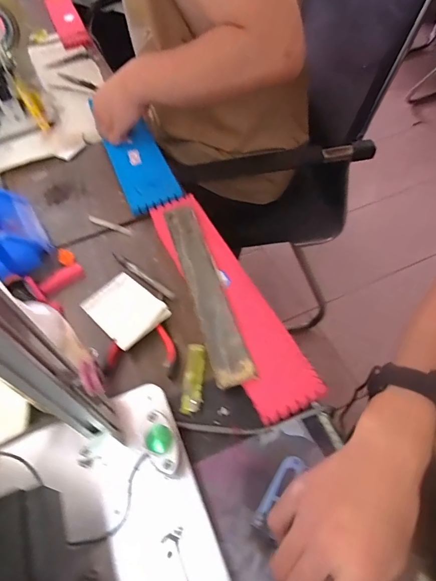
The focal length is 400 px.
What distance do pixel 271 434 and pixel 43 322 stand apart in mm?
245

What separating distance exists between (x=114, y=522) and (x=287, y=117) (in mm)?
729

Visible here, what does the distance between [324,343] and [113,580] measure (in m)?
0.930

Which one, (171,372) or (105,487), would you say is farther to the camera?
(171,372)

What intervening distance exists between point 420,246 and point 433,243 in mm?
51

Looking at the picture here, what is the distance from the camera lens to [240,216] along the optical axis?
89.8 cm

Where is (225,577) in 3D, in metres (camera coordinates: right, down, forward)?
(0.006, 0.233, 0.320)

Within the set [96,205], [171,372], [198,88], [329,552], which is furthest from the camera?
[96,205]

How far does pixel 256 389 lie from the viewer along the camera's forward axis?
41.8cm

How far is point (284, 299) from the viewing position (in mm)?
1484

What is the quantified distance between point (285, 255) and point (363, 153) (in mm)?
754

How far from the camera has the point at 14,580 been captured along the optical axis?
0.240 metres

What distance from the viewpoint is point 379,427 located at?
31.0 centimetres

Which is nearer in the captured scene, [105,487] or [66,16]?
[105,487]

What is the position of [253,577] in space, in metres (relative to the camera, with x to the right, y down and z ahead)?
(0.030, 0.241, 0.332)

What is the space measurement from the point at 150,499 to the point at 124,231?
36.5cm

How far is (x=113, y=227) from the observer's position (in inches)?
23.24

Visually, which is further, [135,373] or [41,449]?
[135,373]

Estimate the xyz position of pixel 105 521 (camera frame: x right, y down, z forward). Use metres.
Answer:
(-0.098, 0.202, 0.346)

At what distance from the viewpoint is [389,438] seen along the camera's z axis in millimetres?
305

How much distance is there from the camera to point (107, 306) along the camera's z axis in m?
0.499

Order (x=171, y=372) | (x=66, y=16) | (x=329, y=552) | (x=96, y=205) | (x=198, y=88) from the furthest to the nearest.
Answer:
(x=66, y=16)
(x=96, y=205)
(x=198, y=88)
(x=171, y=372)
(x=329, y=552)

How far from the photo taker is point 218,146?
29.73 inches
